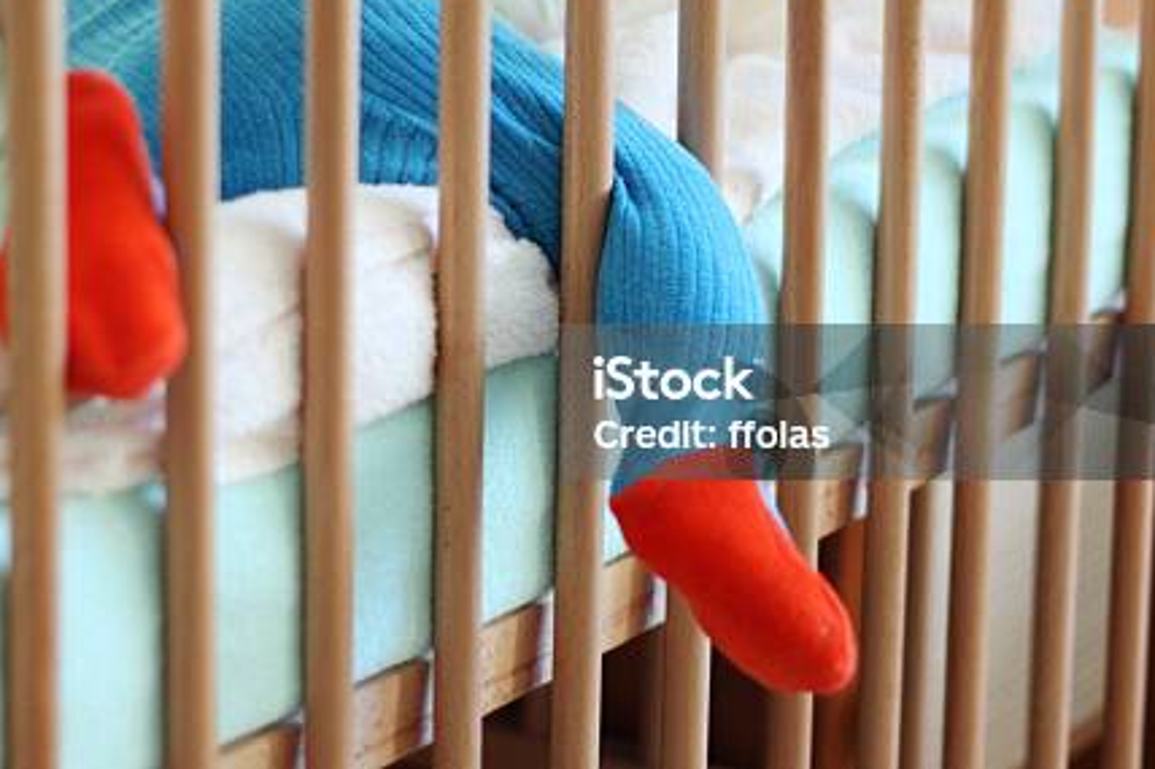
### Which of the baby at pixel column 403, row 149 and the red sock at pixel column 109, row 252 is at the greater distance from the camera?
The baby is the more distant one.

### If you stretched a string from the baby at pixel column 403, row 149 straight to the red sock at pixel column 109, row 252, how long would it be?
28.6 centimetres or so.

